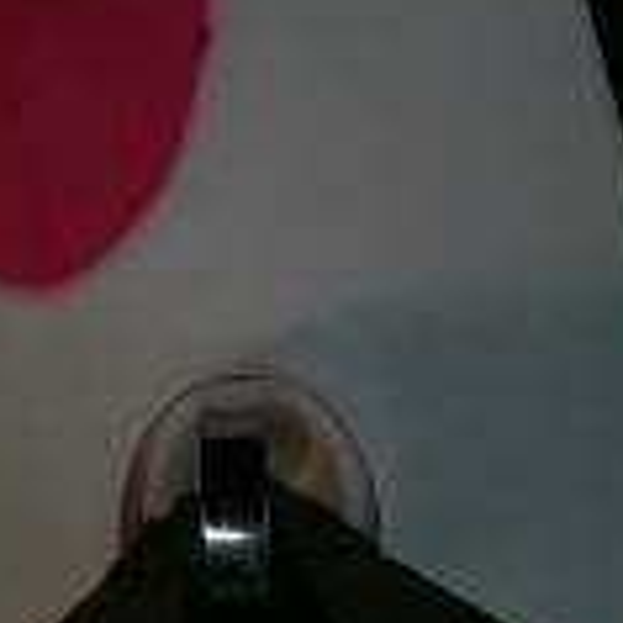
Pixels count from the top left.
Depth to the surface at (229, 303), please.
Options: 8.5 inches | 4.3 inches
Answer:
8.5 inches
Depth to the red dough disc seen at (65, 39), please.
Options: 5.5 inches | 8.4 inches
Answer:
8.4 inches
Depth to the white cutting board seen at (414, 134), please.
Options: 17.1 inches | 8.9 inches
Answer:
8.9 inches
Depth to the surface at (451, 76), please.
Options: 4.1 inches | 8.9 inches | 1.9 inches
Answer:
8.9 inches
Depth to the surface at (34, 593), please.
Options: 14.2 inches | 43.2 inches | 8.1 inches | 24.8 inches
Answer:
8.1 inches
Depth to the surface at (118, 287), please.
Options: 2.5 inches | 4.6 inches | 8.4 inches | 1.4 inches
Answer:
8.4 inches
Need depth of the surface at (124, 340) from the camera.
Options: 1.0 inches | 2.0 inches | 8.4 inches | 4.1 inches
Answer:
8.4 inches
